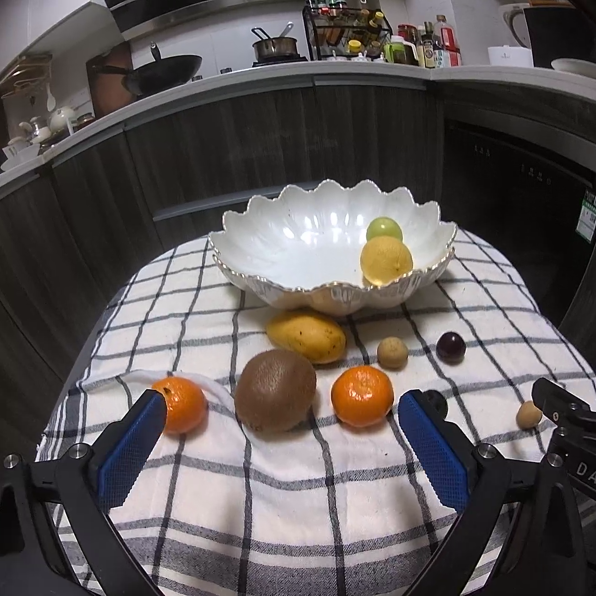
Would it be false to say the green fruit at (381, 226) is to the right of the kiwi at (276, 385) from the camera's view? no
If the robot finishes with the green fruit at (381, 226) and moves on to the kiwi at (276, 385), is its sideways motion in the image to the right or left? left
